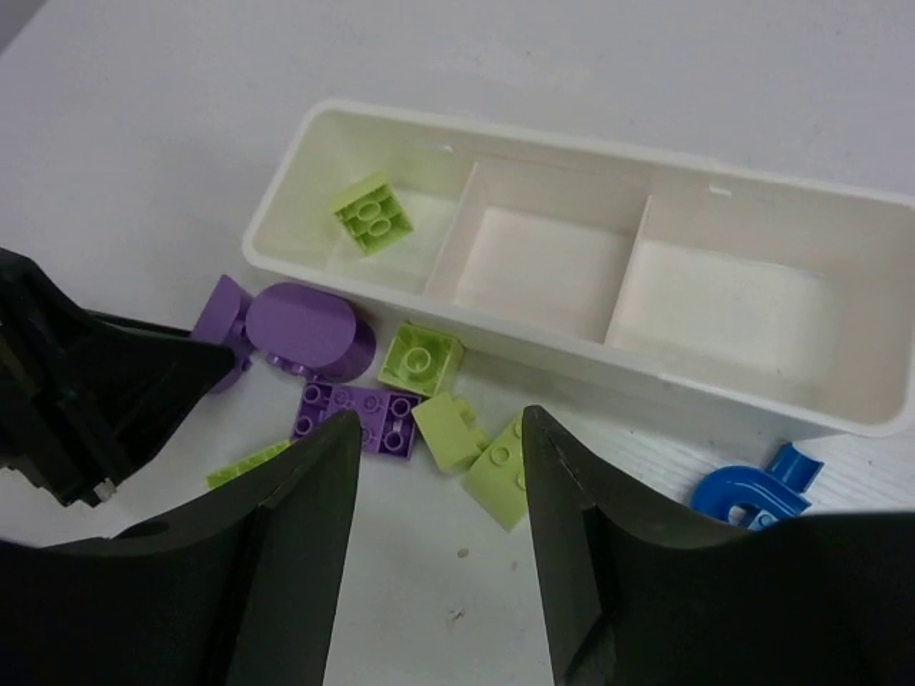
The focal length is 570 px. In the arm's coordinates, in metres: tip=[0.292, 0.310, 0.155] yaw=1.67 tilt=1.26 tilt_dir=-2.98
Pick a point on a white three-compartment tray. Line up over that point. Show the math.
White three-compartment tray: pixel (668, 277)
Going straight down, the gripper lands at: (501, 483)
Offset right in the picture ~ 0.087 m
Offset up in the picture ~ 0.101 m
Picture right, in the arm's axes = (cos(yaw), sin(yaw)) = (cos(1.67), sin(1.67)) = (-0.099, 0.995)
Picture up, in the arm's axes = (-sin(yaw), cos(yaw)) = (-0.995, -0.099)
Move = offset right * picture right + offset up * picture up = 0.087 * (-0.099, 0.995) + 0.101 * (-0.995, -0.099) = (-0.109, 0.077) m
Target = tip + move = (0.292, 0.310) + (-0.109, 0.077) = (0.183, 0.387) m
Length of the move = sqrt((-0.109)**2 + 0.077**2) = 0.133 m
Already lined up (within 0.02 m)? 0.133 >= 0.02, so no
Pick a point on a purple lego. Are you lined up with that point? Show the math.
Purple lego: pixel (306, 329)
Going straight down, the gripper lands at: (501, 483)
Offset right in the picture ~ -0.095 m
Offset up in the picture ~ 0.078 m
Picture right, in the arm's axes = (cos(yaw), sin(yaw)) = (cos(1.67), sin(1.67)) = (-0.099, 0.995)
Picture up, in the arm's axes = (-sin(yaw), cos(yaw)) = (-0.995, -0.099)
Move = offset right * picture right + offset up * picture up = -0.095 * (-0.099, 0.995) + 0.078 * (-0.995, -0.099) = (-0.068, -0.102) m
Target = tip + move = (0.292, 0.310) + (-0.068, -0.102) = (0.224, 0.208) m
Length of the move = sqrt((-0.068)**2 + (-0.102)**2) = 0.123 m
Lined up (within 0.02 m)? 0.123 >= 0.02, so no
